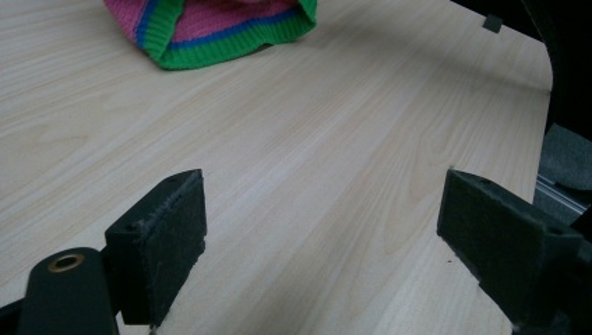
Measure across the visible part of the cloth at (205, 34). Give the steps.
Actual size ≈ 14.0 cm
Edge pixels: (124, 34), (303, 34)
Apparent size = 303 - 124 = 179 px
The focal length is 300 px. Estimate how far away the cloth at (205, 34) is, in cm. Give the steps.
Distance = focal length · actual size / apparent size = 300 · 14.0 / 179 = 23.5 cm
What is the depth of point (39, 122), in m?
0.169
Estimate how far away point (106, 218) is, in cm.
14.3
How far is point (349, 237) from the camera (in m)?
0.162
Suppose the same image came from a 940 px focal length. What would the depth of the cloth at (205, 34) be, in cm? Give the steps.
Distance = focal length · actual size / apparent size = 940 · 14.0 / 179 = 73.5 cm
